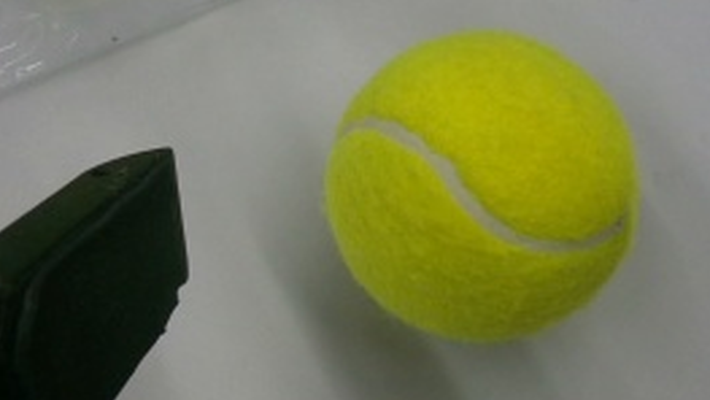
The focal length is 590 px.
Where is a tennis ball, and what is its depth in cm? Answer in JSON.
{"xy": [484, 193], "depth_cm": 9.9}
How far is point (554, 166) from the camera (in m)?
0.101
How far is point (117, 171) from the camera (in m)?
0.080
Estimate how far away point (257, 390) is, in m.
0.140
